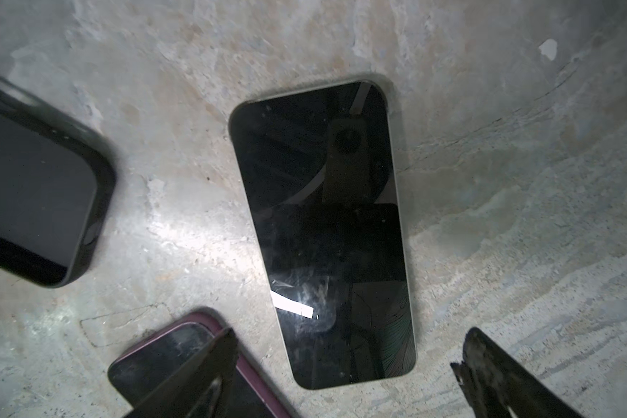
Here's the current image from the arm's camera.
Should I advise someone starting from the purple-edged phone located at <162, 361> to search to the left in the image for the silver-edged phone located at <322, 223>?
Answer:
No.
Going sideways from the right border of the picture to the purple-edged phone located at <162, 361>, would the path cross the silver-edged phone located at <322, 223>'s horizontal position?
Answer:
Yes.
